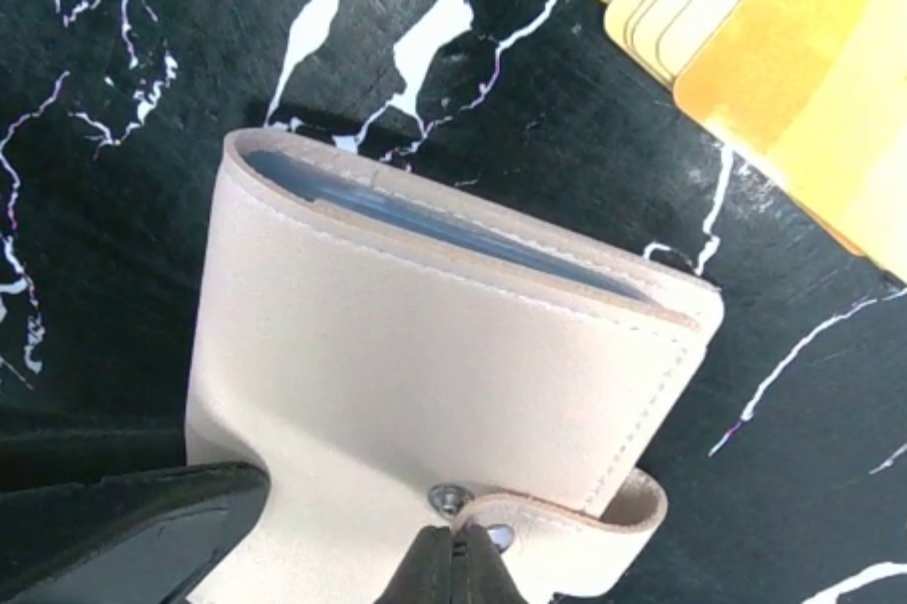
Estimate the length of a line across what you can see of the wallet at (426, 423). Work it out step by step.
Physical size ≈ 8.5 cm
Edge pixels: (192, 356), (661, 490)
Size in the image = √((661 − 192)² + (490 − 356)²) = 488 px
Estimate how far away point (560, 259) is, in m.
0.130
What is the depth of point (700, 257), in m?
0.134
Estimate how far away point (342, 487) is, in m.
0.159
